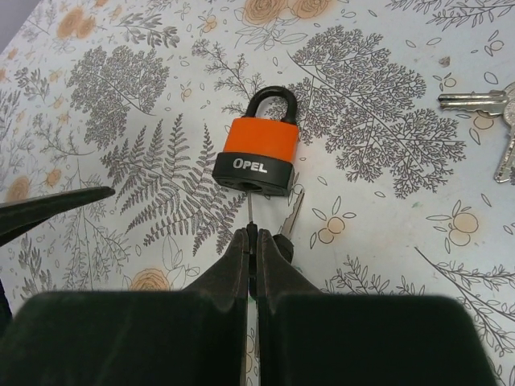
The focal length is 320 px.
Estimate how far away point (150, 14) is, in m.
0.313
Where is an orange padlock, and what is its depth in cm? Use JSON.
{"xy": [254, 162], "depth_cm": 17.4}
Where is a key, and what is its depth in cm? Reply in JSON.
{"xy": [496, 104], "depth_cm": 15.3}
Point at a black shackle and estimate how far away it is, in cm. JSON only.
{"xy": [279, 92], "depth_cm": 20.5}
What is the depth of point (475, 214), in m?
0.146
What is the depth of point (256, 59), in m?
0.234
